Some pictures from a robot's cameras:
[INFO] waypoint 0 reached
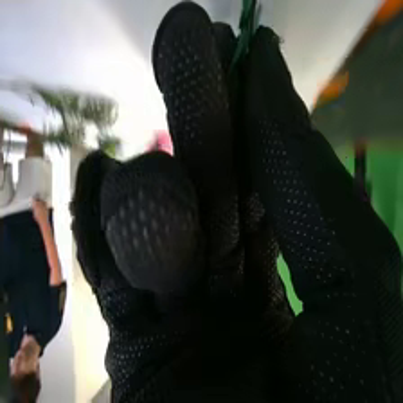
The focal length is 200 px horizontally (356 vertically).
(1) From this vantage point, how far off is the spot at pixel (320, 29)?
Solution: ~13 cm
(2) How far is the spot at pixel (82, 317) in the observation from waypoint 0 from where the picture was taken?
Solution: ~285 cm
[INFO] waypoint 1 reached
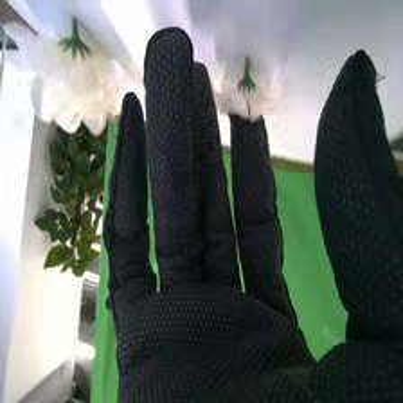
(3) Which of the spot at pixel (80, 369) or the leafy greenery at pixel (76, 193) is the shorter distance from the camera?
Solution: the leafy greenery at pixel (76, 193)
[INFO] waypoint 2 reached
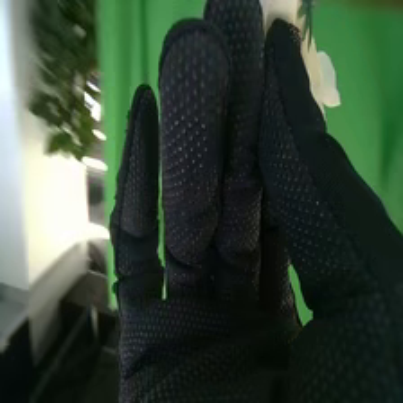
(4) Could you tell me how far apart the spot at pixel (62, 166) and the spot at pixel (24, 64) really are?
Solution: ~86 cm
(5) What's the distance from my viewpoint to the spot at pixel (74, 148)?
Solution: ~259 cm
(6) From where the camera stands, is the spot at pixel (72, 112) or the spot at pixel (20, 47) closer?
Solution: the spot at pixel (20, 47)
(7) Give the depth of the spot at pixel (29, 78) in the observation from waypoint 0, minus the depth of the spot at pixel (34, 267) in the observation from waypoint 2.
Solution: -244 cm
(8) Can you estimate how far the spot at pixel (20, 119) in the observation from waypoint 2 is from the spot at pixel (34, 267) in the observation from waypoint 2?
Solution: ~105 cm
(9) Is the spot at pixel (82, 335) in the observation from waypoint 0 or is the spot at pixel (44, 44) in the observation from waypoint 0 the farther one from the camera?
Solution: the spot at pixel (82, 335) in the observation from waypoint 0
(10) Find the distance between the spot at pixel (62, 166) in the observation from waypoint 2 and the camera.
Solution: ~286 cm
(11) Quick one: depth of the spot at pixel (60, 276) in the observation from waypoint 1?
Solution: ~284 cm
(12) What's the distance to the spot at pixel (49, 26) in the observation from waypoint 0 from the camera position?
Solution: ~12 cm
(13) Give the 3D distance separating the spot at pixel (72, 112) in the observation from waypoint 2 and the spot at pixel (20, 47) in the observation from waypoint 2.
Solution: ~58 cm
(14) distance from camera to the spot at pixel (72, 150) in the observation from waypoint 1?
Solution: ~247 cm
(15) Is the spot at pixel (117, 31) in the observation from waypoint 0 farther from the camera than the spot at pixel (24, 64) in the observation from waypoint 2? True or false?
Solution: false
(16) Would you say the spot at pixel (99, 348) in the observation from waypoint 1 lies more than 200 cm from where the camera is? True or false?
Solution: false
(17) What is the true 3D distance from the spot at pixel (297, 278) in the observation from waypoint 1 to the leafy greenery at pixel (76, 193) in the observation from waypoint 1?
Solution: ~260 cm
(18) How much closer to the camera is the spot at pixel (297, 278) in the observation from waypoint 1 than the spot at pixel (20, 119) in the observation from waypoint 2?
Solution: 115 cm
